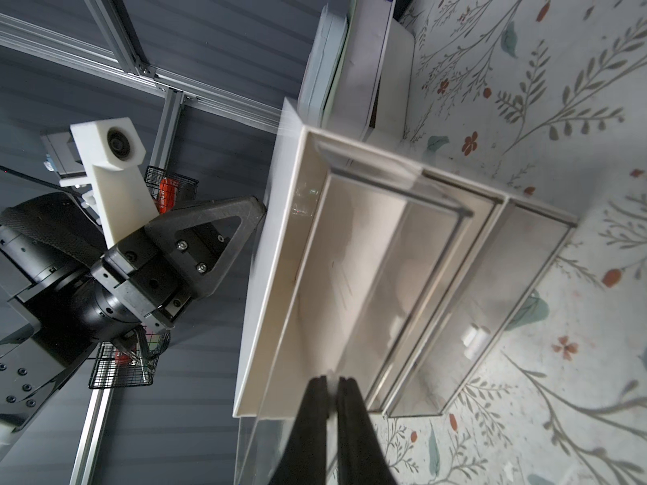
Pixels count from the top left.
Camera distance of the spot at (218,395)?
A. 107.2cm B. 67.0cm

B. 67.0cm

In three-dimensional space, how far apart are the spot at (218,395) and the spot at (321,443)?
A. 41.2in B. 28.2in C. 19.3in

B. 28.2in

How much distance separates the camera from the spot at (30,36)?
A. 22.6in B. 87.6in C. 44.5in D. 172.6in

A. 22.6in

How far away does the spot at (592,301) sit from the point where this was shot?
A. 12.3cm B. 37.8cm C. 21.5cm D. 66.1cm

A. 12.3cm

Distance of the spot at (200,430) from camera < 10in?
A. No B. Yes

A. No

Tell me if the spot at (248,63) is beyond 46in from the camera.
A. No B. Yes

A. No

